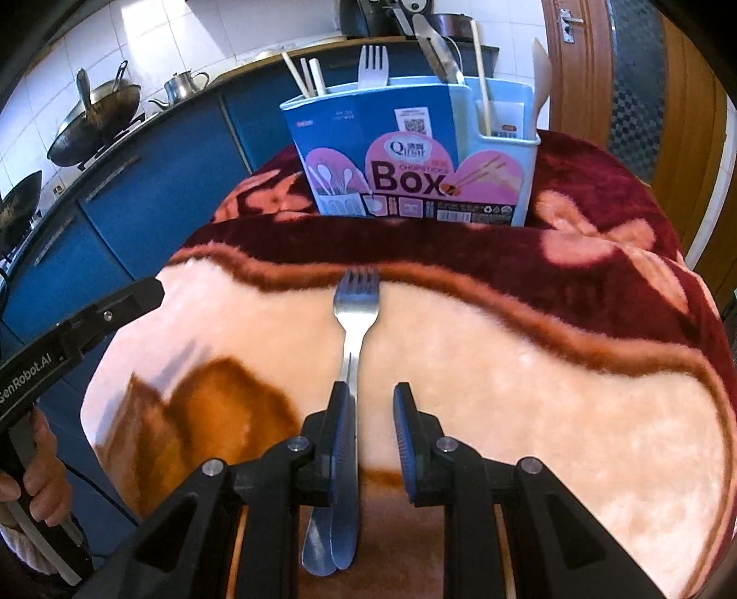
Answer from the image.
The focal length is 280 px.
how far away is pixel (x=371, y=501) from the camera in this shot 10.3 centimetres.
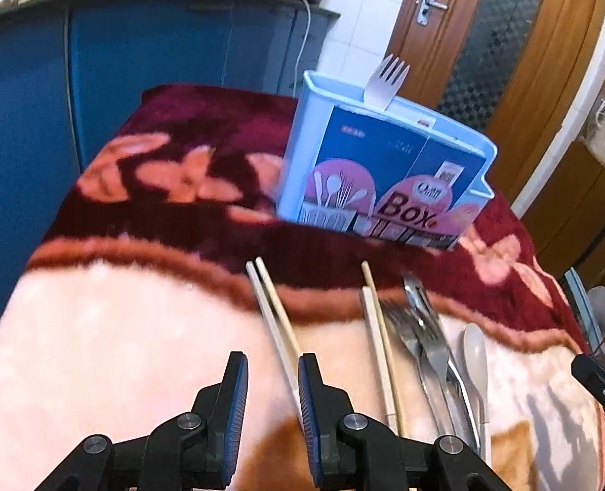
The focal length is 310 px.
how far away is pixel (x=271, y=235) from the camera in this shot 23.6 centimetres.
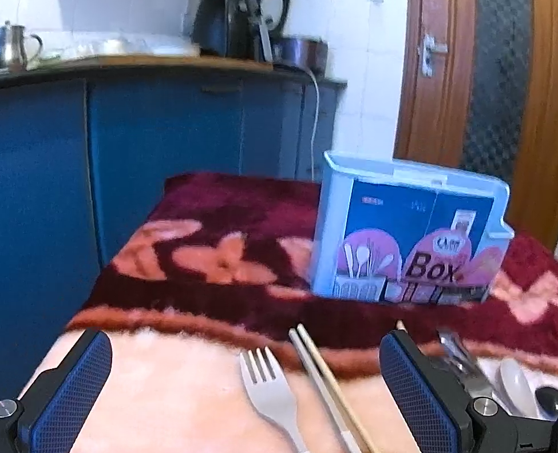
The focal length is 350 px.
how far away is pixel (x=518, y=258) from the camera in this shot 39.8 centimetres.
